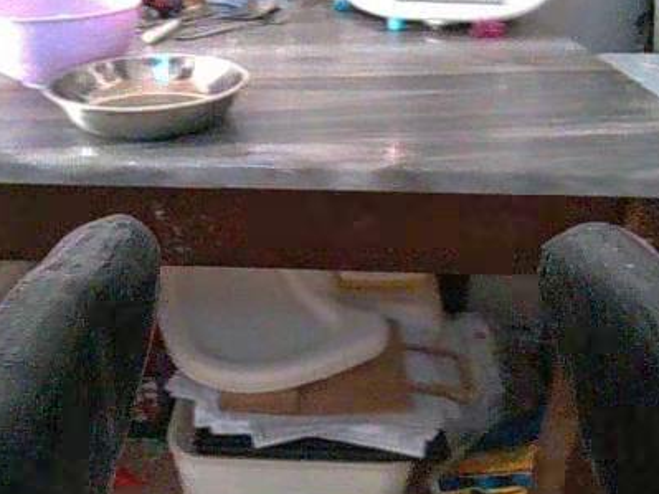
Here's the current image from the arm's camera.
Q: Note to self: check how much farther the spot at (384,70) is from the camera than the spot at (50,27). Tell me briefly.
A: About 136 mm.
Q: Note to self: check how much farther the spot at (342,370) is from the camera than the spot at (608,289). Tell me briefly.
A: About 841 mm.
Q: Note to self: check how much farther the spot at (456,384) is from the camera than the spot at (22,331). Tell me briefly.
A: About 857 mm.
